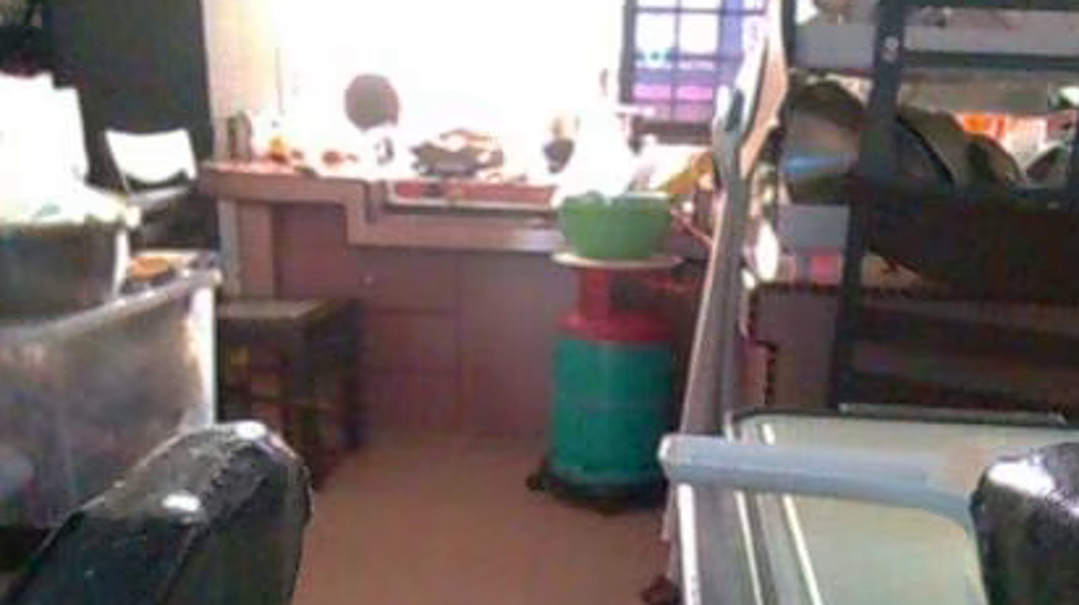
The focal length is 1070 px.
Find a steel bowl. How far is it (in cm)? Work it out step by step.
Location: (14, 271)
Opposite edges: (10, 228), (13, 317)
Span in the image = √((13 − 10)² + (317 − 228)²) = 89 px
True span ≈ 9.6 cm
Depth = focal length × true span / span in the image = 1070 × 9.6 / 89 = 115.4 cm
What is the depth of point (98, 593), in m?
0.067
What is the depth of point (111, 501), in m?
0.077
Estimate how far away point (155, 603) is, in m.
0.067
